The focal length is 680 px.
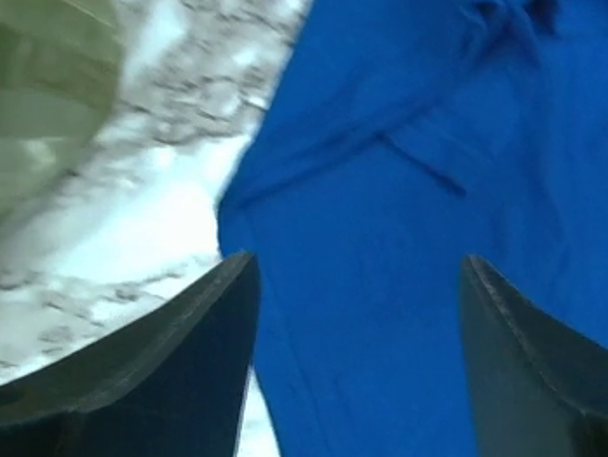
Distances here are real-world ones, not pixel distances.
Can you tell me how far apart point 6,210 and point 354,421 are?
166 millimetres

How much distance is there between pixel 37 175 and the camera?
26.6 cm

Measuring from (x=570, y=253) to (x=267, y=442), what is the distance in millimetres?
153

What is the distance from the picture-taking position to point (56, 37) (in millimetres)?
220

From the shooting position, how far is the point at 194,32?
0.958 feet

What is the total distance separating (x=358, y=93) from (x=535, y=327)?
0.17m

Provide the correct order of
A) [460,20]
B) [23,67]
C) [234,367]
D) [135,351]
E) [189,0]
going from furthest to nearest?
[189,0] → [460,20] → [23,67] → [234,367] → [135,351]

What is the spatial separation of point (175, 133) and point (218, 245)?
0.168 feet

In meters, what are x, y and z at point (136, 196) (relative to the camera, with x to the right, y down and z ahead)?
(-0.071, -0.014, 0.302)

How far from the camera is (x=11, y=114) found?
0.691ft

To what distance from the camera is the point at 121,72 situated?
11.62 inches

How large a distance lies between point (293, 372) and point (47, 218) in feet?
0.41

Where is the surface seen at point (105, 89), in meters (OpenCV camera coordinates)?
(-0.079, -0.056, 0.280)

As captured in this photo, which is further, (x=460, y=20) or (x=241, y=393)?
(x=460, y=20)

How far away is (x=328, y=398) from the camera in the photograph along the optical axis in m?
0.30

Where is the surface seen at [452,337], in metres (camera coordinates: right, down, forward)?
(0.063, 0.046, 0.286)

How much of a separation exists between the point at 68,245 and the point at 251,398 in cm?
10.3

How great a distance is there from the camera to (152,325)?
0.11m

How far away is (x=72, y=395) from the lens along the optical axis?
0.261 ft

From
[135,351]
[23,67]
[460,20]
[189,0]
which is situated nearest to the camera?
[135,351]

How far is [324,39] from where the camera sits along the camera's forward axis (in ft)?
0.90

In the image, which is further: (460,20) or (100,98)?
(100,98)

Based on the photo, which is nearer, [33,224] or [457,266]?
[457,266]
